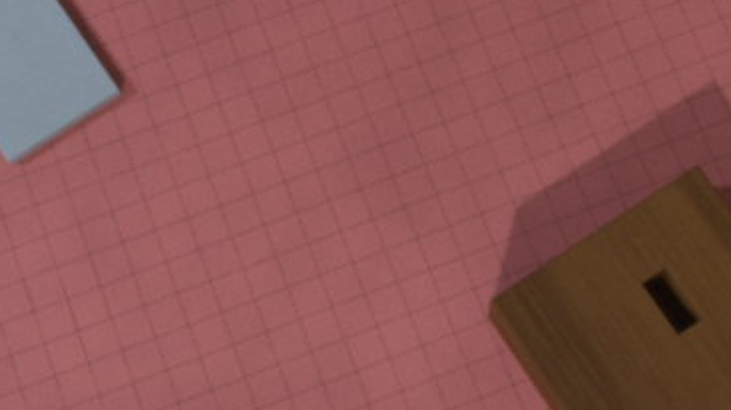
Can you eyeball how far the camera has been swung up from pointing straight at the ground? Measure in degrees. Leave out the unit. 15
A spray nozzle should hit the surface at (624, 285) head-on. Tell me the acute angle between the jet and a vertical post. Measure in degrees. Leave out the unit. 0
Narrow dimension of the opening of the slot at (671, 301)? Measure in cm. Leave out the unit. 0.7
